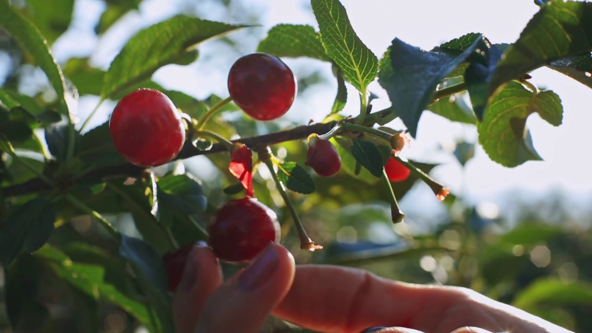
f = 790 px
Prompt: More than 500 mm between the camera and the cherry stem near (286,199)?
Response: no

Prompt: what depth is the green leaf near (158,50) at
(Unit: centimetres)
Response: approximately 23.5 cm

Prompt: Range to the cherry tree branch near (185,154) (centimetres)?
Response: approximately 20.4 cm

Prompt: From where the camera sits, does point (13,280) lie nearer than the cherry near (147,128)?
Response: no

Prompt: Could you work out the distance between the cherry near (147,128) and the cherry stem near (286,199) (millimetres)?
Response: approximately 37 mm

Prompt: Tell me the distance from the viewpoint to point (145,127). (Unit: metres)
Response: approximately 0.182 m

